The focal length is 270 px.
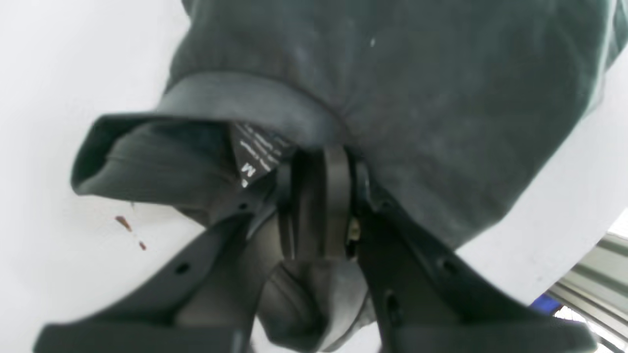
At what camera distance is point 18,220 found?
0.481ft

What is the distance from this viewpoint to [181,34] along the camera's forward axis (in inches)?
5.30

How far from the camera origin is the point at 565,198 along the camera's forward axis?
161mm

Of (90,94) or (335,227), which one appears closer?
(335,227)

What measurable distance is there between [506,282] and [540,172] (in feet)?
0.231

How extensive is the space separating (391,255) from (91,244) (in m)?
0.167

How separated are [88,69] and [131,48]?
0.025m

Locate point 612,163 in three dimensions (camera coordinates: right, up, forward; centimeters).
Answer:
(18.1, 1.0, 16.1)

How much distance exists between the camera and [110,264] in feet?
0.497

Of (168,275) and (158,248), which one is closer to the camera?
(168,275)

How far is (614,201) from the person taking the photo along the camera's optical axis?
16.5 cm

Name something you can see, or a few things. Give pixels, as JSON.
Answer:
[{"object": "size label", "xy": [254, 151]}]

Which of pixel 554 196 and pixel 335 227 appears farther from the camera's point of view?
pixel 554 196

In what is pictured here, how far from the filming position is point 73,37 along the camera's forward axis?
5.27 inches

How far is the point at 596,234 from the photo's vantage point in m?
0.168

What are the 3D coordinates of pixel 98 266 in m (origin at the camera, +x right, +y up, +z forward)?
(-0.127, -0.050, 0.151)

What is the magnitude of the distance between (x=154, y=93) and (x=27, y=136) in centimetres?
7.4

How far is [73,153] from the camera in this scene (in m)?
0.143
